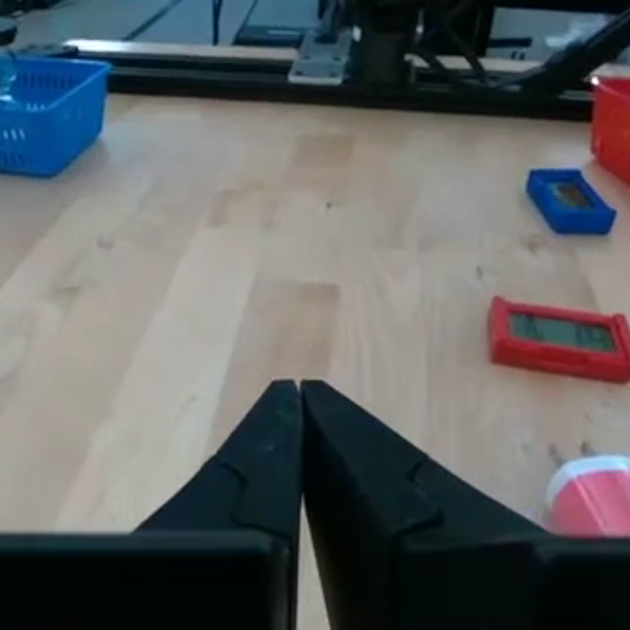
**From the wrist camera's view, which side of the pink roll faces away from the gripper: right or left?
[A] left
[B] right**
[B]

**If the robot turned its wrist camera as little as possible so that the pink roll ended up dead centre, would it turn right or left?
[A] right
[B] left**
[A]

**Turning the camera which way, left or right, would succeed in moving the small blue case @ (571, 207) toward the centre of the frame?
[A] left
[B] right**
[B]

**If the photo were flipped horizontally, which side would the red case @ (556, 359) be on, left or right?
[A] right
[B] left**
[B]

